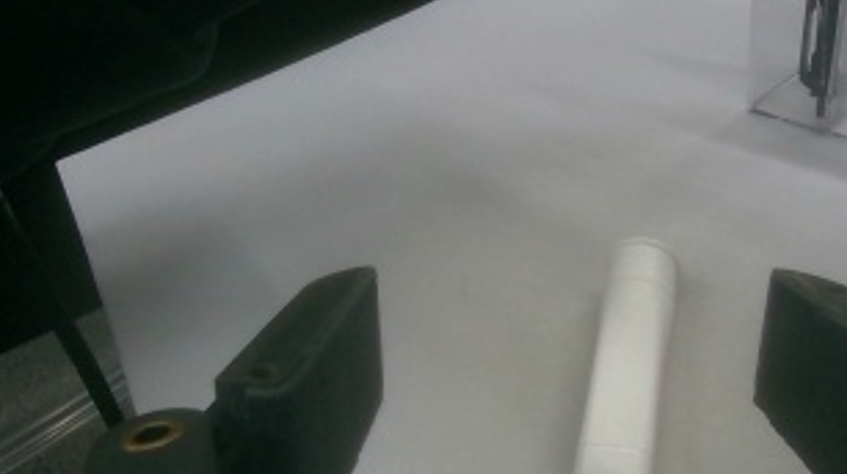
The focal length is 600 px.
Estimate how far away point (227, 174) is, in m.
0.35
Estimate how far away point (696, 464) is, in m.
0.17
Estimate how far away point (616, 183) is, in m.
0.27
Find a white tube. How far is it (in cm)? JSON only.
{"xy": [616, 453], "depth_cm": 15.1}
